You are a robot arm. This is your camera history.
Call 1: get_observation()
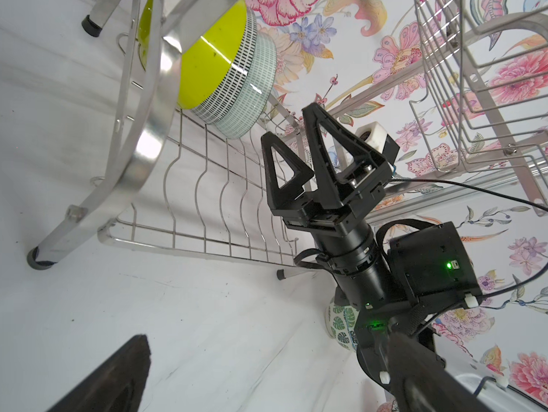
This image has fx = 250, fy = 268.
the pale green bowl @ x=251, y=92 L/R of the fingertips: Left
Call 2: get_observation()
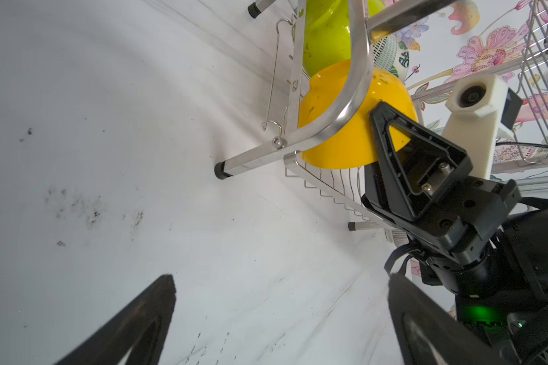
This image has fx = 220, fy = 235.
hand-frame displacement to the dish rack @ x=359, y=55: Right: 53 mm, up: 81 mm, forward: 100 mm
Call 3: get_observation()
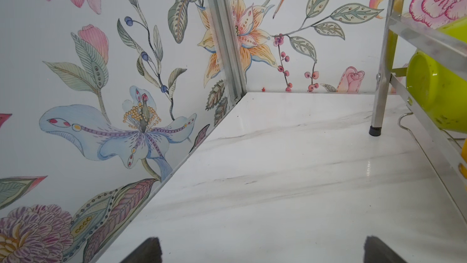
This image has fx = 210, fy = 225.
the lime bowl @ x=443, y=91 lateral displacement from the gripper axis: Right: 164 mm
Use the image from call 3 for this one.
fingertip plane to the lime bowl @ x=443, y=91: 120 mm
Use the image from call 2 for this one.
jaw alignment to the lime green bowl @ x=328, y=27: Right: 52 mm, up: 101 mm
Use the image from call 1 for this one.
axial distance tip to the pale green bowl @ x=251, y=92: 193 mm
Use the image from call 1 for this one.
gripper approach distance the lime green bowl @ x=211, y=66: 173 mm
